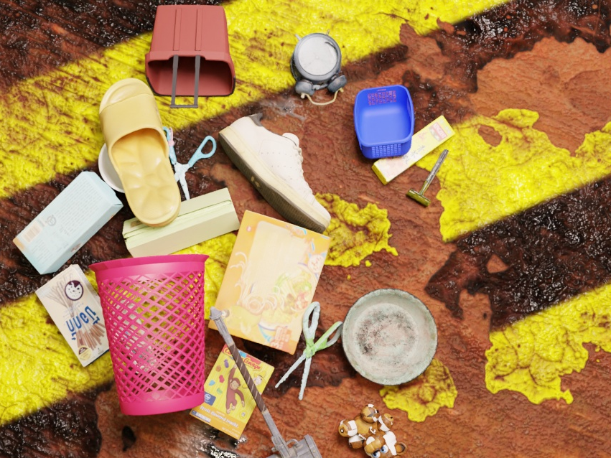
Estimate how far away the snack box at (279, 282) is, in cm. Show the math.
Edges: (289, 222), (250, 341)
True size parallel to the image plane: about 20.0 cm
Size in pixels = sqrt((289 - 250)^2 + (341 - 222)^2) = 125 px
Focal length: about 660 px
Depth = focal length * true size / size in pixels = 660 * 20.0 / 125 = 105.6 cm
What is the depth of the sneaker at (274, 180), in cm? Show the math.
Edges: (237, 119), (329, 224)
True size parallel to the image plane: about 23.3 cm
Size in pixels = sqrt((329 - 237)^2 + (224 - 119)^2) = 140 px
Depth = focal length * true size / size in pixels = 660 * 23.3 / 140 = 109.8 cm
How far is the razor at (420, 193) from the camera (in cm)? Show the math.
Edges: (448, 150), (407, 197)
True size parallel to the image plane: about 10.7 cm
Size in pixels = sqrt((448 - 407)^2 + (197 - 150)^2) = 62 px
Depth = focal length * true size / size in pixels = 660 * 10.7 / 62 = 113.9 cm
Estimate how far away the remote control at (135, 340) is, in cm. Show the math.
Edges: (131, 299), (145, 372)
True size parallel to the image plane: about 12.2 cm
Size in pixels = sqrt((145 - 131)^2 + (372 - 299)^2) = 74 px
Depth = focal length * true size / size in pixels = 660 * 12.2 / 74 = 108.8 cm
